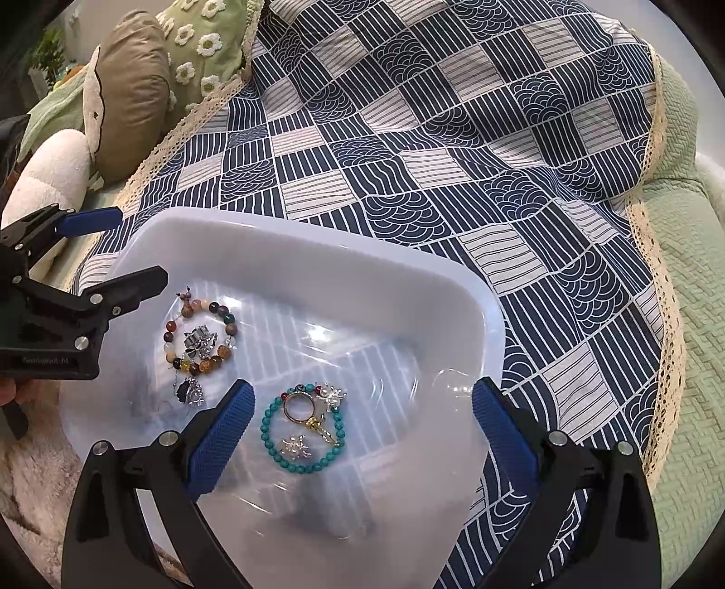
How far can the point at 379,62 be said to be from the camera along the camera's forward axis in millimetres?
309

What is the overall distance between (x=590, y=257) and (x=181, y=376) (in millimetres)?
400

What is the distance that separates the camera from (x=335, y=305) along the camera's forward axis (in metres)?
0.194

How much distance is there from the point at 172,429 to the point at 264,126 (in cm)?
46.6

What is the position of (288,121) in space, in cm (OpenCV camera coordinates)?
(-12.2, -30.7, 39.2)

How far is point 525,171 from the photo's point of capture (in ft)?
0.953

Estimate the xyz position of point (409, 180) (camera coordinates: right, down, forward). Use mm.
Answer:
(56, -140, 296)

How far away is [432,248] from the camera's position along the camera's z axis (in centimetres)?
24.5

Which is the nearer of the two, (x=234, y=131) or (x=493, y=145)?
(x=493, y=145)

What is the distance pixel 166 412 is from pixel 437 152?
16.58 inches

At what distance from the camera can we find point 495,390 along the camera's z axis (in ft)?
0.305

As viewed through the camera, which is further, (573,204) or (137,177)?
(137,177)

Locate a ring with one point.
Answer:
[297,405]

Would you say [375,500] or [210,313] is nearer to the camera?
[375,500]

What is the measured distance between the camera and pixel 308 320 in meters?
0.212

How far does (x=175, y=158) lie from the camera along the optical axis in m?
0.345

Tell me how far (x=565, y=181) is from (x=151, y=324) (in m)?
0.538

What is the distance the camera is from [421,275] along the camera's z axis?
5.87 inches
